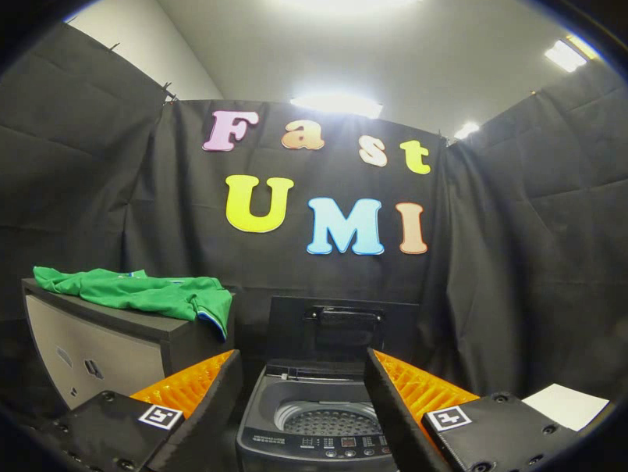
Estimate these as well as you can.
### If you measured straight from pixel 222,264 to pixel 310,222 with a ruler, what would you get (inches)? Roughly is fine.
Roughly 18 in.

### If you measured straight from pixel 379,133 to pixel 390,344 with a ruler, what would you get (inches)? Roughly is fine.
Roughly 50 in.

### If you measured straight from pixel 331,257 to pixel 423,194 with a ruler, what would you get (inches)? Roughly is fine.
Roughly 25 in.

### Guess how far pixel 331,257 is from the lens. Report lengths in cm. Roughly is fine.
Its depth is about 116 cm.

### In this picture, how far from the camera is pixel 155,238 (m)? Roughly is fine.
The depth is 1.00 m.

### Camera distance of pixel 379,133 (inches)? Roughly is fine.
It's roughly 52 in from the lens.

